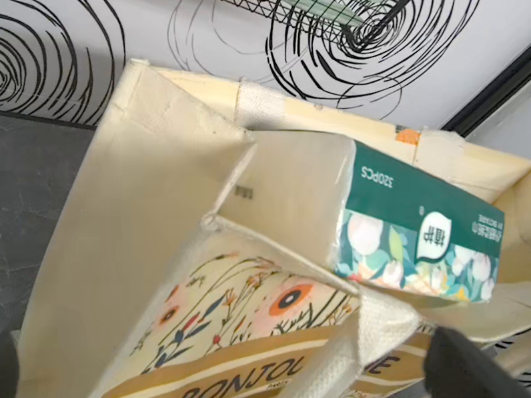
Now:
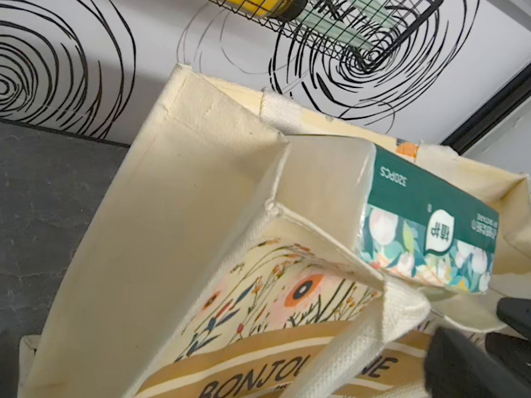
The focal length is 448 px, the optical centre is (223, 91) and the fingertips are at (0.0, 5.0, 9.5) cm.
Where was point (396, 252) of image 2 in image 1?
[381, 262]
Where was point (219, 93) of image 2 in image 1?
[178, 89]
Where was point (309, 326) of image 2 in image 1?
[300, 332]
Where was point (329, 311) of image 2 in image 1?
[323, 317]
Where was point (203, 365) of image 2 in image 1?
[177, 375]
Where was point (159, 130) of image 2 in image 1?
[116, 130]
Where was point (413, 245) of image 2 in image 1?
[402, 252]
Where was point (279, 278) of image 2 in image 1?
[257, 289]
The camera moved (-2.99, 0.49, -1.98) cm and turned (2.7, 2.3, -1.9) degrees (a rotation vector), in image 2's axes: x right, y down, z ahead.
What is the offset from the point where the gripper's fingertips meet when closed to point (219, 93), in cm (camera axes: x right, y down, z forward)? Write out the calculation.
In image 1: (178, 89)
Lens distortion: small
Corrected for the turn = (178, 89) rotated by (-2.7, -2.3, 1.9) degrees = (159, 108)
Shift in x = 159 − 219 = -60 px
Pixels from centre = 159 − 223 = -64 px
Depth = (focal length × move right − pixels from centre × move ahead) ÷ shift = (448 × (-2.99) − (-64) × (-1.98)) ÷ (-60) = (-1339.52 − 126.72) ÷ (-60) = -1466.24 ÷ (-60) = 24.4 cm
Right of the camera = (x − centre x) × depth ÷ focal length = (219 − 223) × 24.4 ÷ 448 = -0.2 cm
Down from the camera = (y − centre y) × depth ÷ focal length = (93 − 91) × 24.4 ÷ 448 = 0.1 cm
Offset = (right, down, depth) − fingertips = (-0.2, 0.1, 24.4) − (0.0, 5.0, 9.5) = (-0.2, -4.9, 14.9) cm
Between the fingers? no
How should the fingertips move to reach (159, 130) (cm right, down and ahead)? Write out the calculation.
In image 1: (116, 130)
Lens distortion: small
Corrected for the turn = (116, 130) rotated by (-2.7, -2.3, 1.9) degrees = (95, 148)
Shift in x = 95 − 159 = -64 px
Pixels from centre = 95 − 223 = -128 px
Depth = (focal length × move right − pixels from centre × move ahead) ÷ shift = (448 × (-2.99) − (-128) × (-1.98)) ÷ (-64) = (-1339.52 − 253.44) ÷ (-64) = -1592.96 ÷ (-64) = 24.9 cm
Right of the camera ≈ -3.6 cm
Down from the camera ≈ 2.0 cm
Offset = (right, down, depth) − fingertips = (-3.6, 2.0, 24.9) − (0.0, 5.0, 9.5) = (-3.6, -3.0, 15.4) cm
Between the fingers? no
